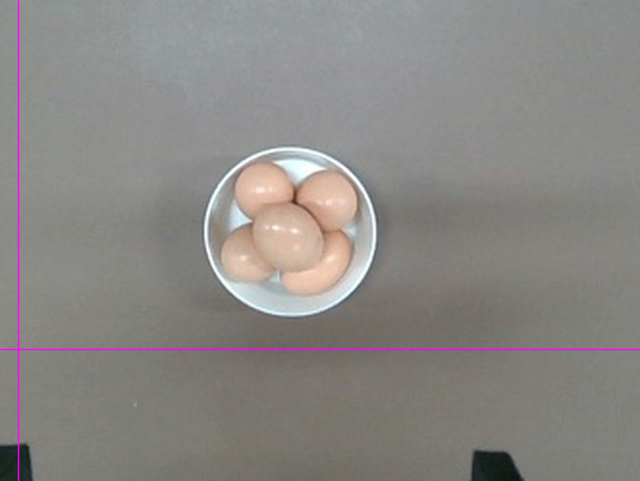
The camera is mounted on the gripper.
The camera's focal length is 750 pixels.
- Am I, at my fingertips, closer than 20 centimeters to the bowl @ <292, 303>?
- nope
